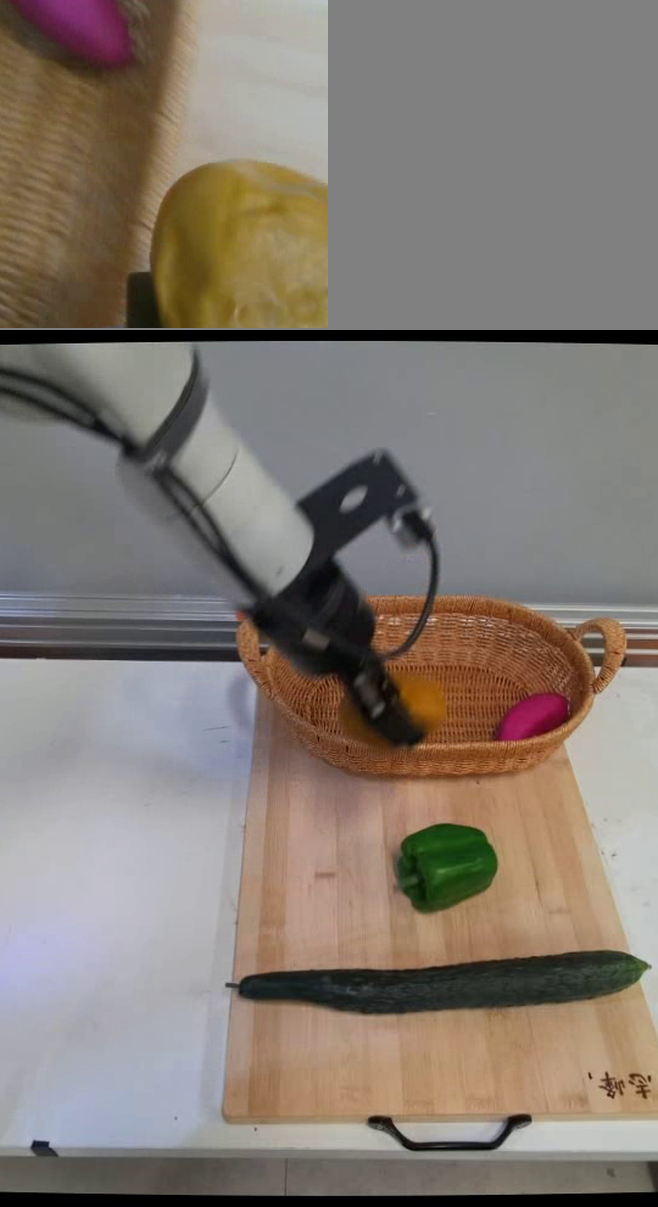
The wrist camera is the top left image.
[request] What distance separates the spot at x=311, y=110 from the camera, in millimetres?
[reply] It's roughly 388 millimetres from the lens.
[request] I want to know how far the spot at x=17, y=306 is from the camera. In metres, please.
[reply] About 0.341 metres.
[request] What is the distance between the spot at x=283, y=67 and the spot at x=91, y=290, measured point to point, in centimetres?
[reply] That's roughly 15.3 centimetres.
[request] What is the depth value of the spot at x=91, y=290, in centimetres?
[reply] About 33.9 centimetres.
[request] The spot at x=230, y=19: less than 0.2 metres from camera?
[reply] no
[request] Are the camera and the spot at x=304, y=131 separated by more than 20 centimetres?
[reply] yes
